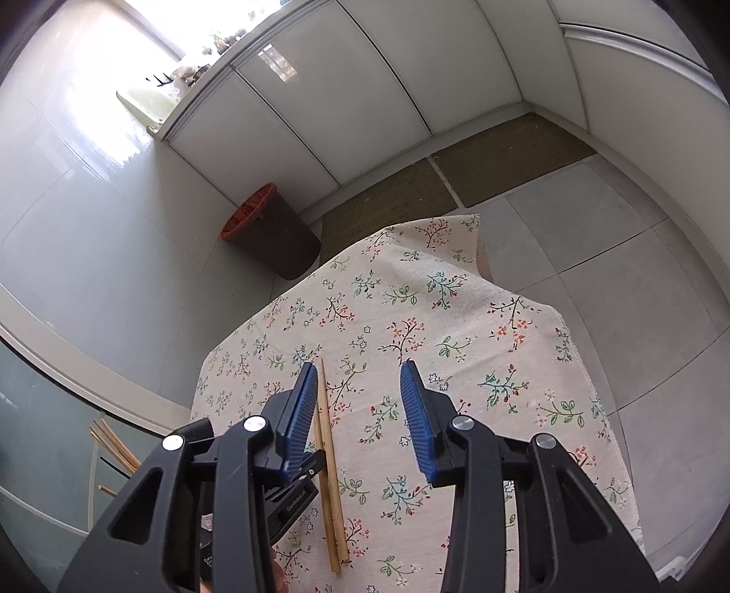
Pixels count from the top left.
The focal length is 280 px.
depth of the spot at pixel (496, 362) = 0.22 m
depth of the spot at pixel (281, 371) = 0.38 m
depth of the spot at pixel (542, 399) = 0.18 m
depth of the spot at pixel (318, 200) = 1.09 m
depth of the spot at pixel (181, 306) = 0.71 m
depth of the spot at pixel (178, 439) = 0.07 m
